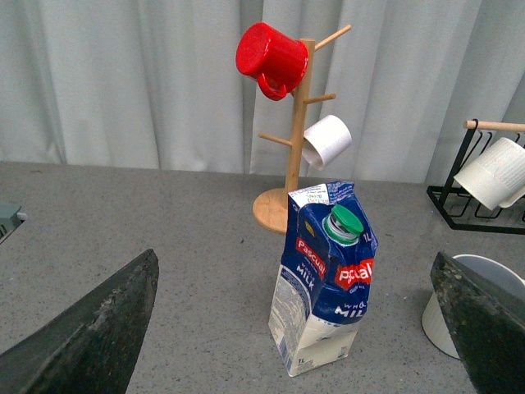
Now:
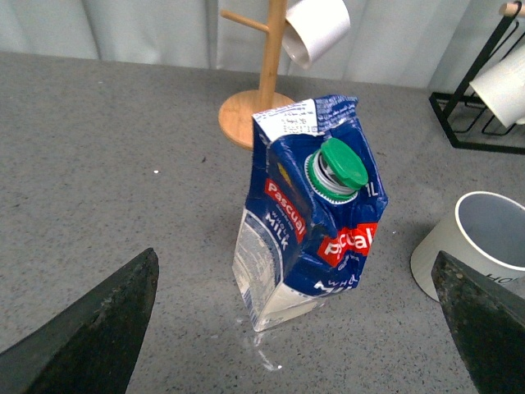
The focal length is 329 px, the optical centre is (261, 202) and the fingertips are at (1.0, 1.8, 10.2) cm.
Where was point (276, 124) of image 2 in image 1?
[303, 198]
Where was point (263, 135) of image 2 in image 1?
[295, 204]
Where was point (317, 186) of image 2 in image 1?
[331, 234]
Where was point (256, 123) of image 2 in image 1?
[290, 197]
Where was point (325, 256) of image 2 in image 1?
[339, 282]
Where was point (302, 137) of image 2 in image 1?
[319, 205]
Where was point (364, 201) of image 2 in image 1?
[363, 245]
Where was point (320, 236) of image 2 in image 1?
[335, 268]
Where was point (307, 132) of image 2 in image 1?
[322, 202]
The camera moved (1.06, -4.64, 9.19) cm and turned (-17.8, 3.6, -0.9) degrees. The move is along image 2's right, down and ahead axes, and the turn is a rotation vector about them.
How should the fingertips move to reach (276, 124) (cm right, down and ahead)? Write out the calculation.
Same point in image 1: (303, 198)
Lens distortion: small
With the camera's turn undone = (303, 198) rotated by (17.8, -3.6, 0.9) degrees = (285, 93)
Shift in y = 93 - 124 = -31 px
Pixels from centre = 93 - 202 = -109 px
Depth = (focal length × move down - pixels from centre × move ahead) / shift = (329 × (-4.64) - (-109) × 9.19) / (-31) = (-1526.56 - (-1001.71)) / (-31) = -524.85 / (-31) = 16.9 cm
Right of the camera = (x - centre x) × depth / focal length = (276 - 261) × 16.9 / 329 = 0.8 cm
Down from the camera = (y - centre y) × depth / focal length = (124 - 202) × 16.9 / 329 = -4.0 cm
Offset = (right, down, depth) - fingertips = (0.8, -4.0, 16.9) - (1.0, 1.8, 10.2) = (-0.2, -5.8, 6.7) cm
Between the fingers? no
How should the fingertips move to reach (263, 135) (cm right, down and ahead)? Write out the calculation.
Same point in image 1: (295, 204)
Lens distortion: small
With the camera's turn undone = (295, 204) rotated by (17.8, -3.6, 0.9) degrees = (276, 99)
Shift in y = 99 - 135 = -36 px
Pixels from centre = 99 - 202 = -103 px
Depth = (focal length × move down - pixels from centre × move ahead) / shift = (329 × (-4.64) - (-103) × 9.19) / (-36) = (-1526.56 - (-946.57)) / (-36) = -579.99 / (-36) = 16.1 cm
Right of the camera = (x - centre x) × depth / focal length = (263 - 261) × 16.1 / 329 = 0.1 cm
Down from the camera = (y - centre y) × depth / focal length = (135 - 202) × 16.1 / 329 = -3.3 cm
Offset = (right, down, depth) - fingertips = (0.1, -3.3, 16.1) - (1.0, 1.8, 10.2) = (-0.9, -5.1, 5.9) cm
Between the fingers? no
